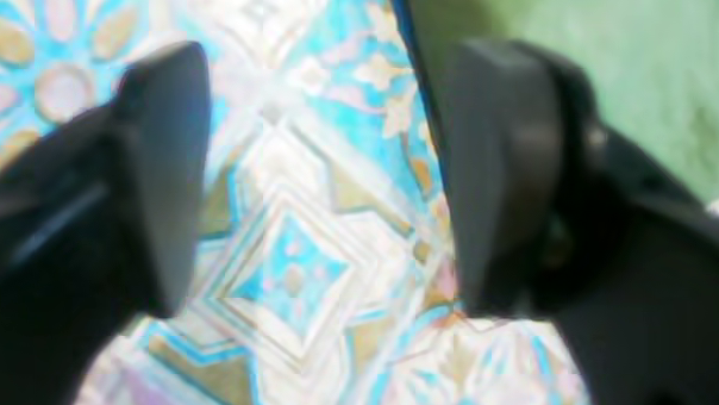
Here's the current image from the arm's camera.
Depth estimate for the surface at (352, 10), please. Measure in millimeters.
221 millimeters.

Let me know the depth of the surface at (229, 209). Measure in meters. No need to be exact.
0.20 meters.

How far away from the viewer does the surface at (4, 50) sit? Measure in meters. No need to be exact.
0.17 meters.

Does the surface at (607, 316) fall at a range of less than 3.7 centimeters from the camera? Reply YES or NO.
NO.

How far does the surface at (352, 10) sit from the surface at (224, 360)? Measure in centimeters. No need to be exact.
12 centimeters.

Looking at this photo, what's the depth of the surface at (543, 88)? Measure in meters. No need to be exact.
0.09 meters.

